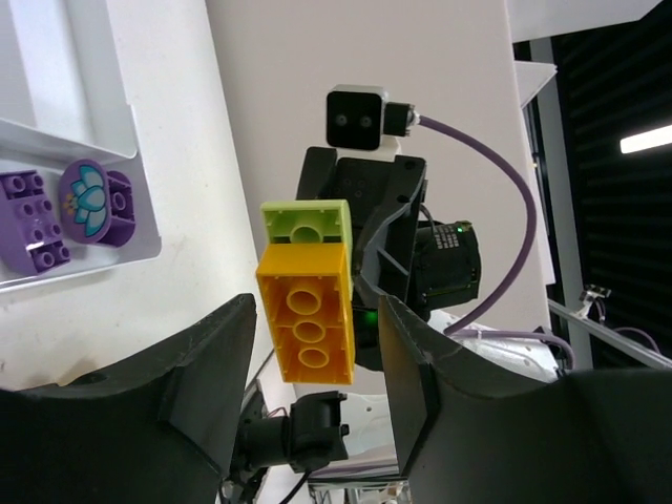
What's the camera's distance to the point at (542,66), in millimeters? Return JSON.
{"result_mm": 1342}
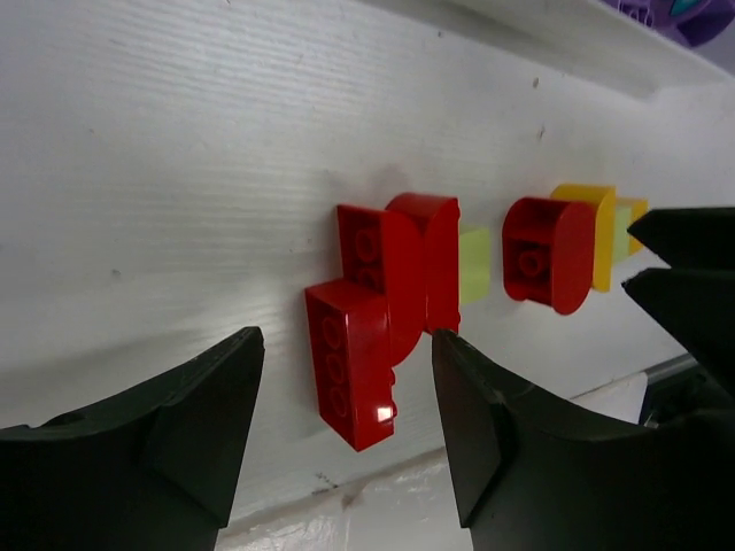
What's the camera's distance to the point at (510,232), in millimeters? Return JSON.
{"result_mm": 243}
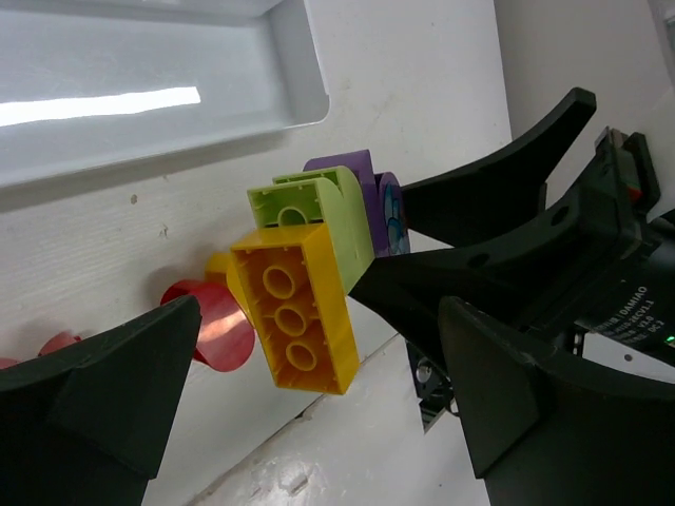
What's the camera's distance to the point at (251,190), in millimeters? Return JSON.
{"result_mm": 161}
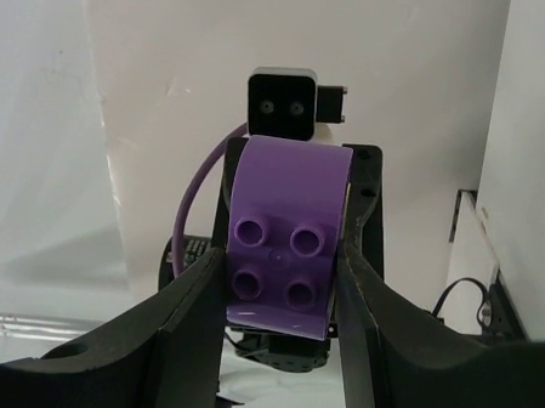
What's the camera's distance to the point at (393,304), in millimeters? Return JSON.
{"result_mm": 94}
